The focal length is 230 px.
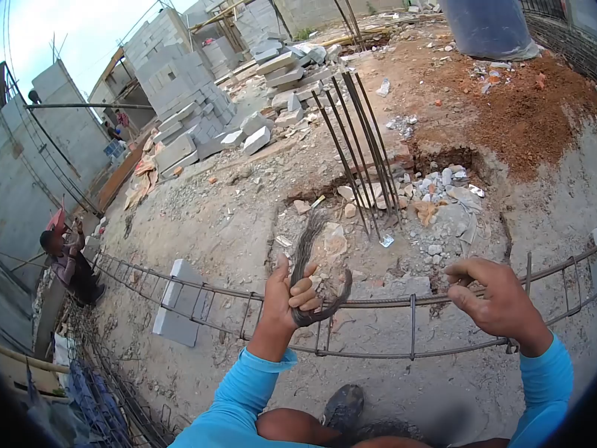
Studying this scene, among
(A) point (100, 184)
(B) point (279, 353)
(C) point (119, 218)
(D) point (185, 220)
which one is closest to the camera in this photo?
(B) point (279, 353)

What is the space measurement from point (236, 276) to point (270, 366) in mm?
714

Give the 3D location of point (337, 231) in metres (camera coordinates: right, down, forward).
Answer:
(0.175, 0.037, 1.014)

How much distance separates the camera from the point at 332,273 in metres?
0.913

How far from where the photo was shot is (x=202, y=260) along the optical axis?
1188 mm

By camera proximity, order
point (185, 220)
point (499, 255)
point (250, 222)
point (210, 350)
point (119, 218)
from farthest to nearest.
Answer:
1. point (119, 218)
2. point (185, 220)
3. point (250, 222)
4. point (210, 350)
5. point (499, 255)

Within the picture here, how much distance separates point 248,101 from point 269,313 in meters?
3.010

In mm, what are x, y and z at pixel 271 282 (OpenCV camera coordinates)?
(-45, 101, 382)

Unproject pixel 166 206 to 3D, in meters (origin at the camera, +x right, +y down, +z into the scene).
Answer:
(-1.138, -0.117, 1.735)

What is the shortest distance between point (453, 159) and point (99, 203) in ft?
13.217

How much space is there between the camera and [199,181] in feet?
5.616

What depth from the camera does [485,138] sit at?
69.0 centimetres

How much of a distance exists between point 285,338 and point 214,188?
1.415 m

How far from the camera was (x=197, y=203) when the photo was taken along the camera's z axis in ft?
5.039

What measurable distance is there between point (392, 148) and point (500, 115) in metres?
0.631

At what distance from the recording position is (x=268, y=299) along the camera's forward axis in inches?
14.37

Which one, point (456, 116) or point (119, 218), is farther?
point (119, 218)

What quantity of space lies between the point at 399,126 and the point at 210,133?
1.924 meters

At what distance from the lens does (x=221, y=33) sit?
4.409m

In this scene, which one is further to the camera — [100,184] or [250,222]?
[100,184]

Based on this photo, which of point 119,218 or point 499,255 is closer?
point 499,255

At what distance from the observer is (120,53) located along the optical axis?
3680 mm

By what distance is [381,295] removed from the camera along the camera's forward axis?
69.4 cm
